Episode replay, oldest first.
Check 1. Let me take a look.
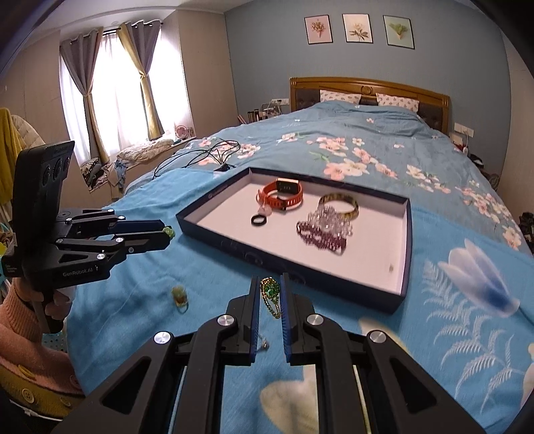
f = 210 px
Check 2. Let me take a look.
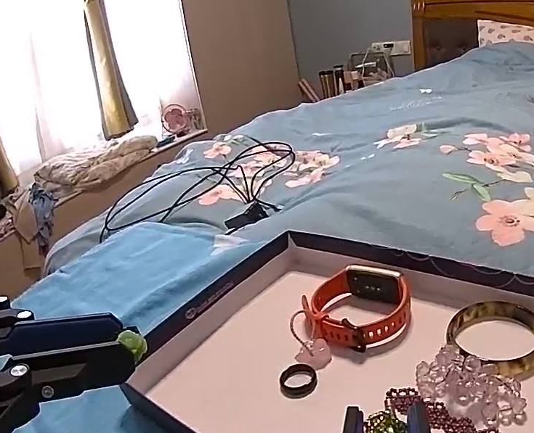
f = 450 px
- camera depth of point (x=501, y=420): 18 cm
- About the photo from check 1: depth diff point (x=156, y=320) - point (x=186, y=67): -156 cm
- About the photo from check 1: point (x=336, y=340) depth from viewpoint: 7 cm
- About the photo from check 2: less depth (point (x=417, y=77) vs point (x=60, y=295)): point (x=60, y=295)
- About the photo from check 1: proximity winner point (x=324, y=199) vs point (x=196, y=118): point (x=324, y=199)
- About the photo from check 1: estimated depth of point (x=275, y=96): 225 cm
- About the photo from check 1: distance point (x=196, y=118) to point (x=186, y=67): 73 cm
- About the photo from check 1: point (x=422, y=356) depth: 12 cm
